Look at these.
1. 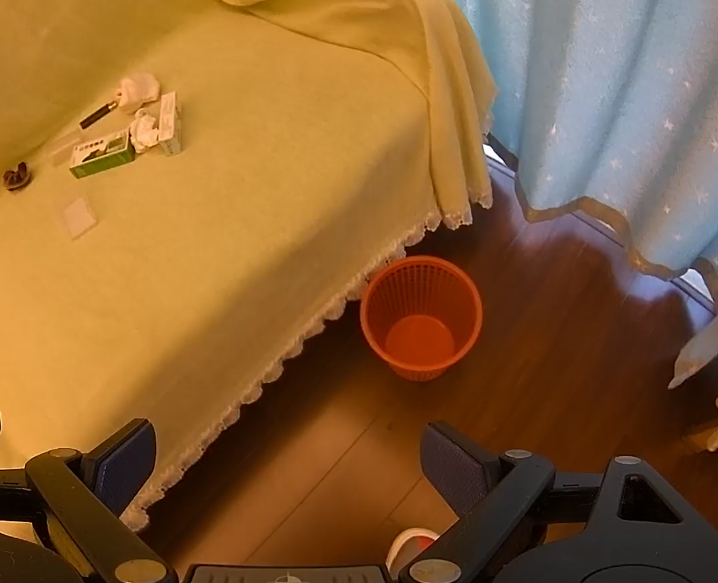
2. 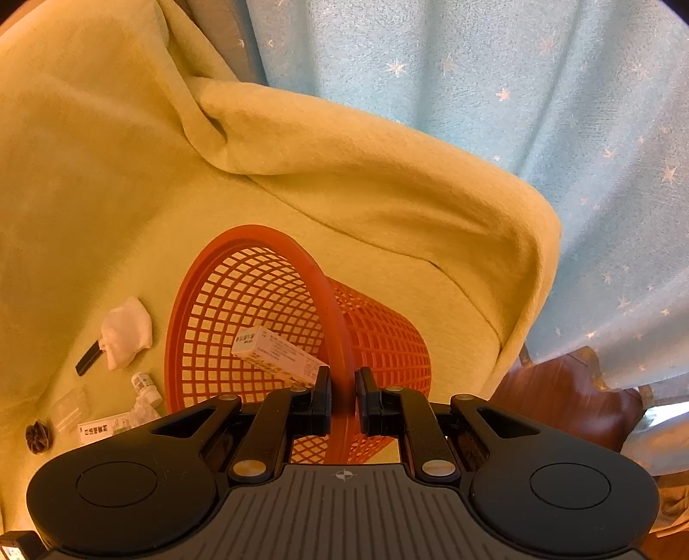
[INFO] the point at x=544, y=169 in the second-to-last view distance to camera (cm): 89.6
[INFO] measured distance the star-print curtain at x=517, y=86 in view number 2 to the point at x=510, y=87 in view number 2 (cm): 0.8
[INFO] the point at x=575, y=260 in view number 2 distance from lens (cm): 44.0
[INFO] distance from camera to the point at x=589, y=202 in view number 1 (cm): 98.6
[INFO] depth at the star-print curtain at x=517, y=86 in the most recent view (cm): 27.2
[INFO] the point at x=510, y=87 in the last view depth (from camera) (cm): 27.7
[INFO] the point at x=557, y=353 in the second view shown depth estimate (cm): 55.0
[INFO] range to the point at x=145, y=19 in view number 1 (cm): 84.6
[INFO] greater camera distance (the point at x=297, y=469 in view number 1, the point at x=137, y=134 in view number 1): point at x=297, y=469 in view number 1
